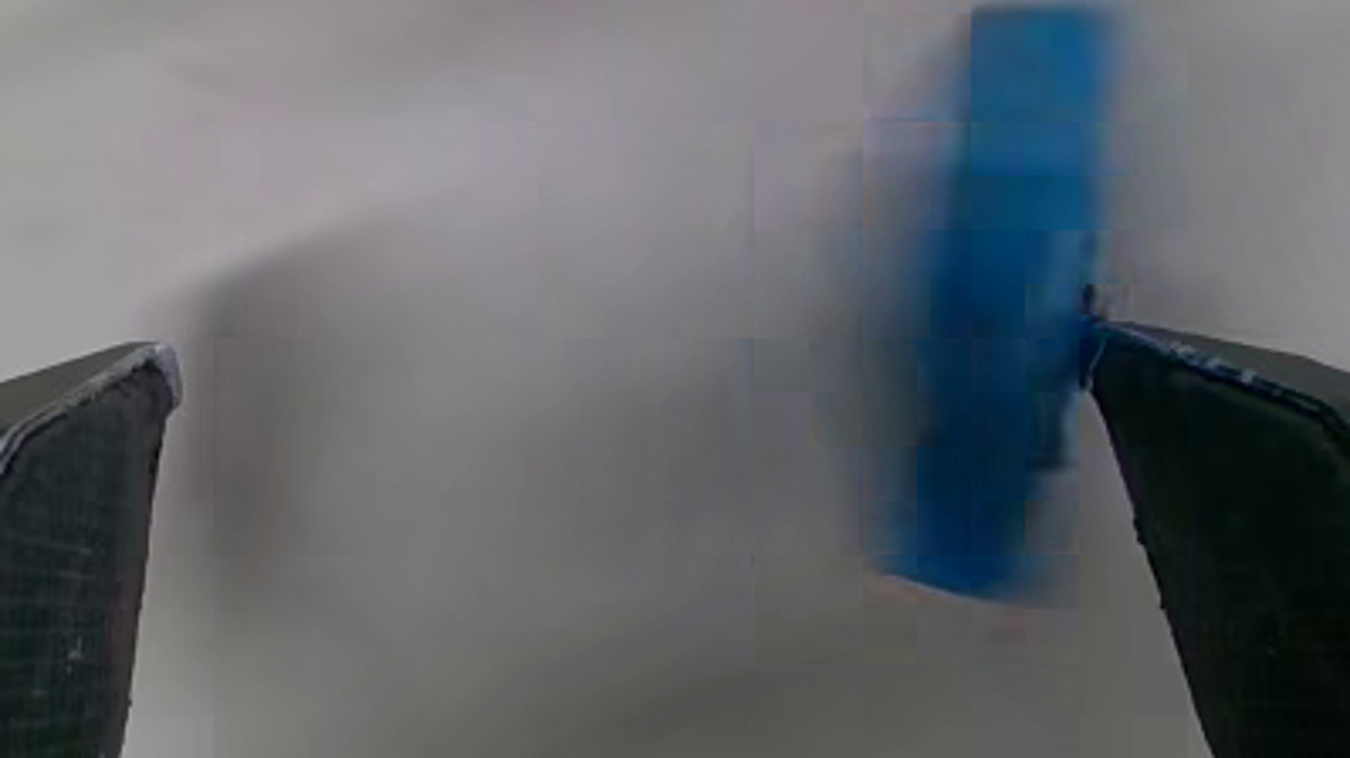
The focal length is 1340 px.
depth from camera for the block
about 105 mm

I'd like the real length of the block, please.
about 49 mm

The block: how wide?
about 14 mm

